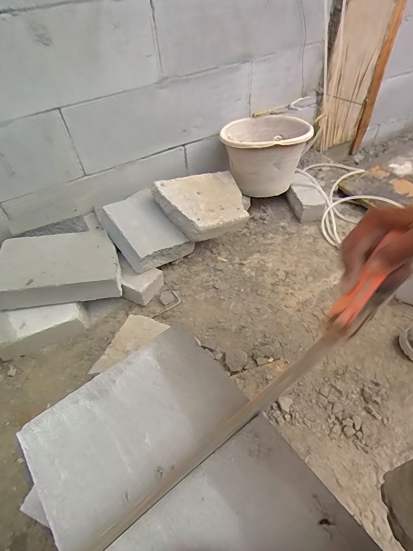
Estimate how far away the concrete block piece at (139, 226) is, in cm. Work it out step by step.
Edges: (95, 209), (193, 249)
Real span ≈ 31.6 cm
Span in pixels = √((193 − 95)² + (249 − 209)²) = 106 px
Focal length ≈ 310 px
Depth = focal length × real span / span in pixels = 310 × 31.6 / 106 = 92.4 cm
